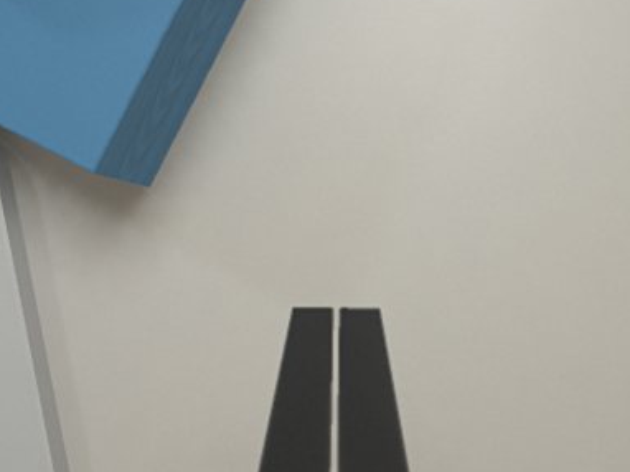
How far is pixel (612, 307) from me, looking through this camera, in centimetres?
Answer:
25.9cm
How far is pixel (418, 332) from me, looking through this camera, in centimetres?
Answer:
26.8cm
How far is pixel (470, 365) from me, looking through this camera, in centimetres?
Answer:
26.5cm
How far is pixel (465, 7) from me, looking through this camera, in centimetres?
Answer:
26.7cm
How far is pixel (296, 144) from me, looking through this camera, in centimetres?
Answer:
27.5cm
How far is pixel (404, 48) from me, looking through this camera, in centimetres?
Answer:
27.0cm
